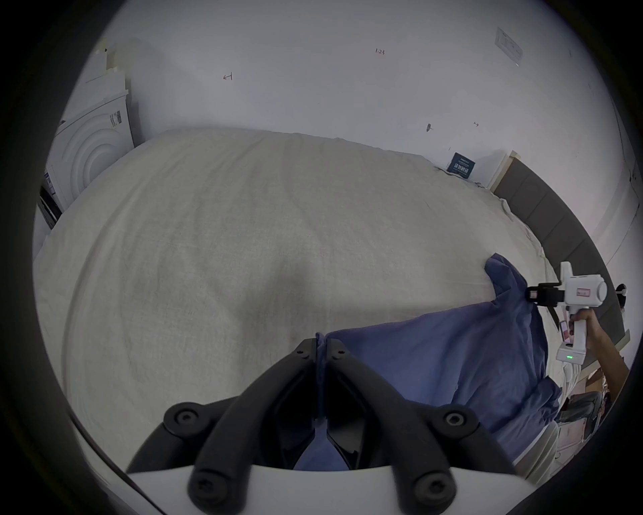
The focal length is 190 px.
Quick sanity check: the point at x=289, y=393 more than 100 mm out from the camera? Answer: no
What is the distance between the camera and the point at x=289, y=375? A rough figure will do. Answer: about 71 mm
Please report the distance between the lens and the point at x=245, y=256. A rough figure will do. Answer: about 258 mm
How far does the camera sit from the point at x=396, y=118? A rough figure will do. Answer: about 692 mm
Now find how far the point at x=158, y=281 is from the point at x=289, y=393. A rough figure will do. Answer: about 262 mm
